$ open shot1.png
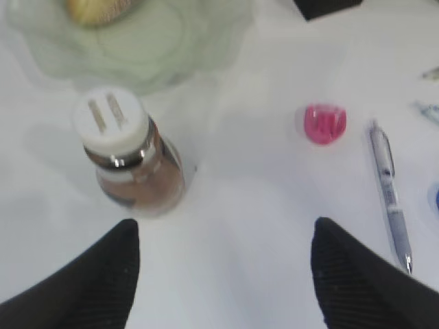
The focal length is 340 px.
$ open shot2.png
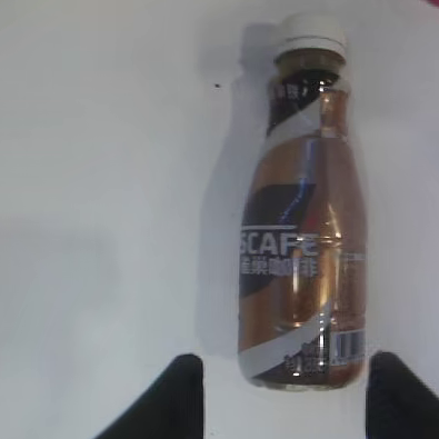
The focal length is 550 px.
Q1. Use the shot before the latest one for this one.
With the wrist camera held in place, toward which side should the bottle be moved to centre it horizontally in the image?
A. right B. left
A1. A

